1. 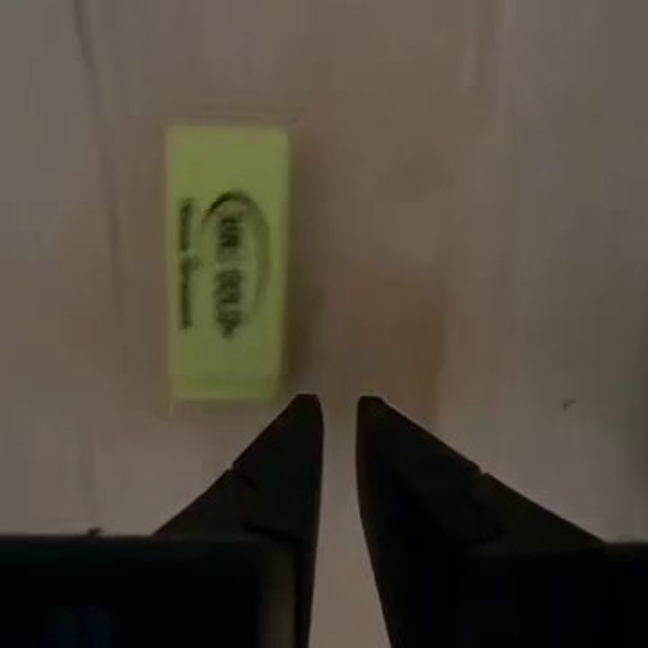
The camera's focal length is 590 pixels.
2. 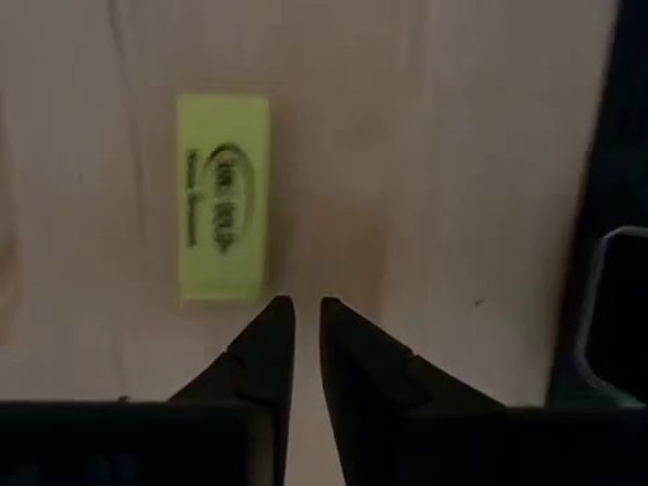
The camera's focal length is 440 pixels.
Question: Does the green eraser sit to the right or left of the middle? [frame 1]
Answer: left

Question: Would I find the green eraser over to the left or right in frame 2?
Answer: left

